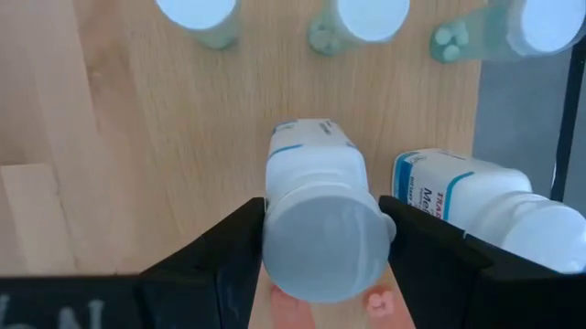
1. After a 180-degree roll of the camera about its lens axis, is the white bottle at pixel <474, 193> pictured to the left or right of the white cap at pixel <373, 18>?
left
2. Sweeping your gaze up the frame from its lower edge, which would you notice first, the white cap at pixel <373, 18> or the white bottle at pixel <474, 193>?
the white bottle
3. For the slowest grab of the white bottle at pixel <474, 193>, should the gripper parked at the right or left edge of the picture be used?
left
